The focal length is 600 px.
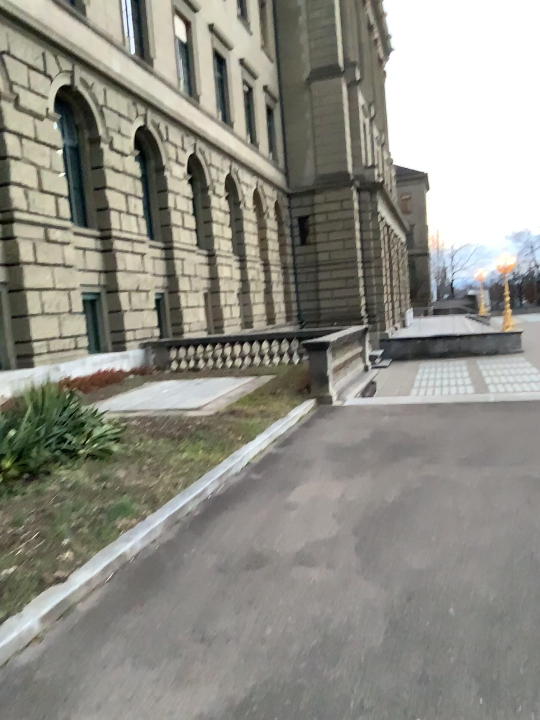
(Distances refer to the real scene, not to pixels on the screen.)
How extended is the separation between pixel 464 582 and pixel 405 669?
90cm

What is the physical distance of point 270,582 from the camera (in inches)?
136

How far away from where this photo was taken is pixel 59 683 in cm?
259

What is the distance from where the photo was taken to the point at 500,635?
109 inches

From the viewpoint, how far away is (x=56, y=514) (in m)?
4.45

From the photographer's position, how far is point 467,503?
458 cm

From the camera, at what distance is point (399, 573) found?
11.3 ft

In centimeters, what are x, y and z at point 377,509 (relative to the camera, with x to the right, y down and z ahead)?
(84, 122, 462)

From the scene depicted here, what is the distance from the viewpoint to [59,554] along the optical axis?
151 inches

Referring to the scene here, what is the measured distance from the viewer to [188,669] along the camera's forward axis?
8.68 ft

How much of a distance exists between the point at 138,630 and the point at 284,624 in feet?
2.42

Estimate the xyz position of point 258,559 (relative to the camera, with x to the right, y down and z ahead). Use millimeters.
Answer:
(-64, 1315, 3783)

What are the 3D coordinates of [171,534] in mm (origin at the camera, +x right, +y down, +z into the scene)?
(-711, 1333, 4367)

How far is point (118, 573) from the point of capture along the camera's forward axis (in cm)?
371
